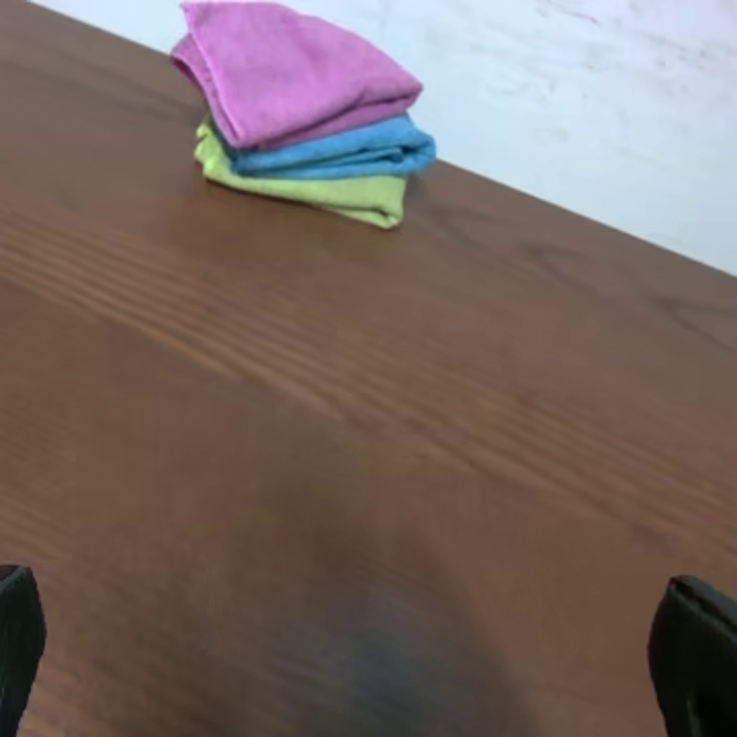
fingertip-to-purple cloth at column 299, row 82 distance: 17 inches
